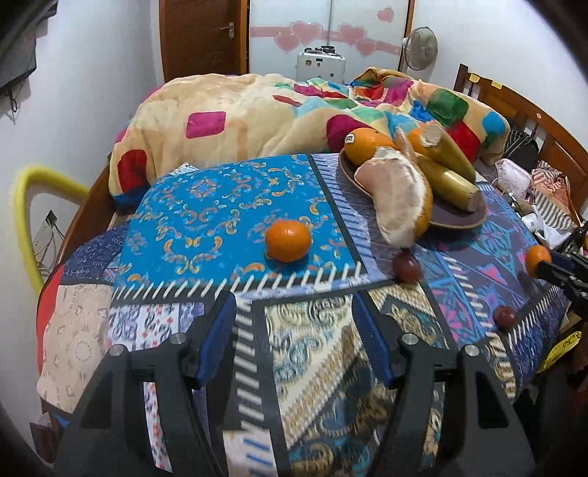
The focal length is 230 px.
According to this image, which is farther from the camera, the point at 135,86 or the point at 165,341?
the point at 135,86

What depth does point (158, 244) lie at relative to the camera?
175 mm

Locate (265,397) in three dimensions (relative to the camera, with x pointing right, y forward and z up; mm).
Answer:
(-16, 101, -89)

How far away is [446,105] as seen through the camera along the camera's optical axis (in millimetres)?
541

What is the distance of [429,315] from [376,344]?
89mm

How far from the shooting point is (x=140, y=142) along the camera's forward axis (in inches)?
16.84

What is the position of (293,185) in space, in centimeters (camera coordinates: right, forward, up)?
(-0.2, 23.7, 5.4)

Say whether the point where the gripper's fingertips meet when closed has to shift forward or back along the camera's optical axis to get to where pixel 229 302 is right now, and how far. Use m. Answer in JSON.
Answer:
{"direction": "back", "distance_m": 0.024}

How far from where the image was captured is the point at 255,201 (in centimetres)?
21.9

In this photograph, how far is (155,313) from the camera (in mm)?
131

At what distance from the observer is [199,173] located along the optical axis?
250 millimetres

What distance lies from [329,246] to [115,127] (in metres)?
1.875

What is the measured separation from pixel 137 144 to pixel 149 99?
181 millimetres

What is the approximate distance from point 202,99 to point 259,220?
486 mm

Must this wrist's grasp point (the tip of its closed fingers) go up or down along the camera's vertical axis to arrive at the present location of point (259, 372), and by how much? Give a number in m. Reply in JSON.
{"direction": "down", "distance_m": 0.044}

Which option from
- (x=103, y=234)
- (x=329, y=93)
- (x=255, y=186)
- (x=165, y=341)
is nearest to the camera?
(x=165, y=341)

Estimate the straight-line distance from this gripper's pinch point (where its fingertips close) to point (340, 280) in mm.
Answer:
44

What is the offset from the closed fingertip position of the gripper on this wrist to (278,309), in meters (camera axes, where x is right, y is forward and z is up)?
(-0.011, 0.011, -0.013)

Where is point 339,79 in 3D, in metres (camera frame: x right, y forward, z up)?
(0.330, 1.372, 1.180)

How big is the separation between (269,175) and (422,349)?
0.751ft

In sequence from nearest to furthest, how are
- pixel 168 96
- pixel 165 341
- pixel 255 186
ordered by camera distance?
pixel 165 341, pixel 255 186, pixel 168 96

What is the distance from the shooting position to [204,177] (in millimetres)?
243

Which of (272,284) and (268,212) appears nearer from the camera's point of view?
(272,284)

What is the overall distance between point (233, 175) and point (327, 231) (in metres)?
0.129

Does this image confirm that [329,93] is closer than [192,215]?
No

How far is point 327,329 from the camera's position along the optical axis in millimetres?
132

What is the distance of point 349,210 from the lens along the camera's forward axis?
213mm
